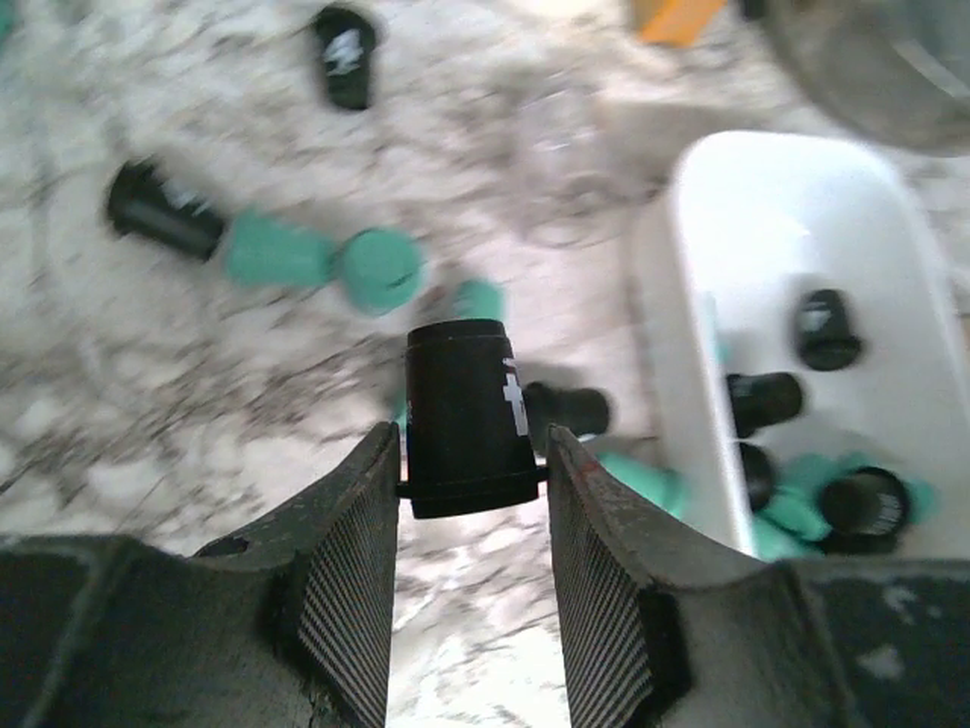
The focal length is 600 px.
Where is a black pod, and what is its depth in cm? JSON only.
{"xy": [470, 448], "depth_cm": 13.4}
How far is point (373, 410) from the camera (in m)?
0.279
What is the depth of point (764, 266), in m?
0.365
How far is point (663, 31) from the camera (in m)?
0.370
